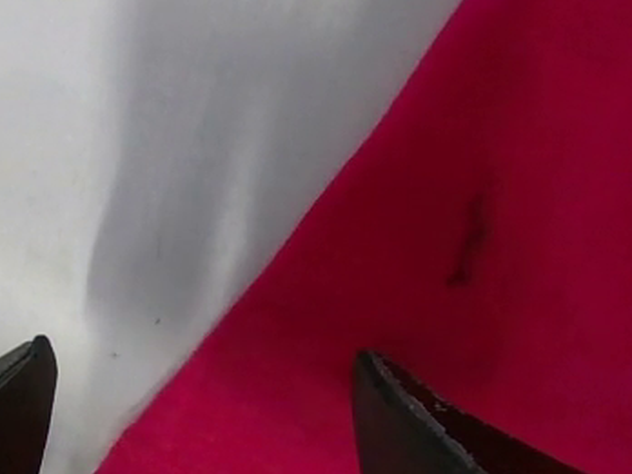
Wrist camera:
(1) Where along the depth axis is the spot at pixel (315, 460), counting from the camera?
Solution: The camera is 165 mm from the spot at pixel (315, 460).
(2) Where along the depth axis is the spot at pixel (178, 414), counting from the camera?
Solution: The camera is 168 mm from the spot at pixel (178, 414).
(3) Where along the depth axis is the spot at pixel (629, 378), counting from the camera?
Solution: The camera is 145 mm from the spot at pixel (629, 378).
(4) Where along the depth axis is the spot at pixel (287, 324), counting from the camera?
Solution: The camera is 154 mm from the spot at pixel (287, 324).
